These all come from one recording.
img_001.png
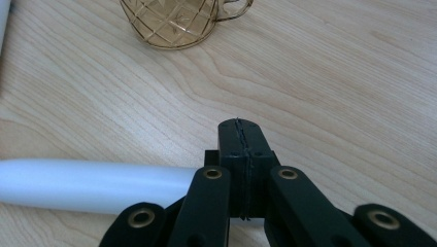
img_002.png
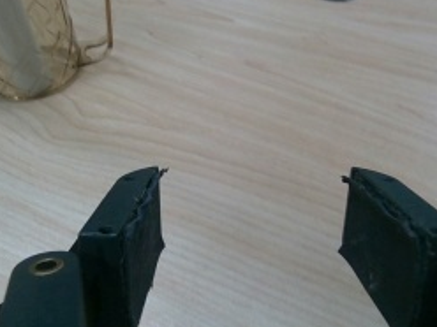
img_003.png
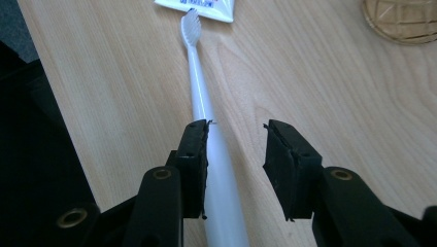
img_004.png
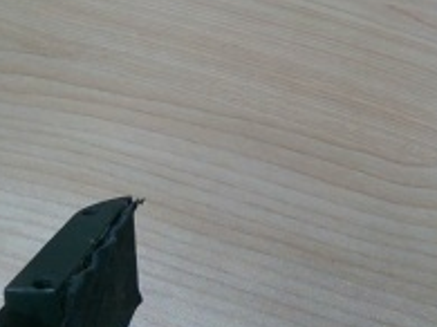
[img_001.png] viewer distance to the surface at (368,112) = 0.145 meters
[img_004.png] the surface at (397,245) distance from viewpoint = 0.159 meters
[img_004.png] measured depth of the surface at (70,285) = 0.071 meters
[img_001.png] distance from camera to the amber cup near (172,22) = 0.153 meters
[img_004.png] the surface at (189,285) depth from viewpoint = 0.152 meters
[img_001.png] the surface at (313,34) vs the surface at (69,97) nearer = the surface at (69,97)
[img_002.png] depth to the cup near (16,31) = 0.234 meters
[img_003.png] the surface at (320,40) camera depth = 0.170 meters
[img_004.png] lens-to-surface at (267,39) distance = 0.227 meters
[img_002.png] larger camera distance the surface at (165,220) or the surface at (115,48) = the surface at (115,48)
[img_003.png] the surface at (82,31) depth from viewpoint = 0.175 meters
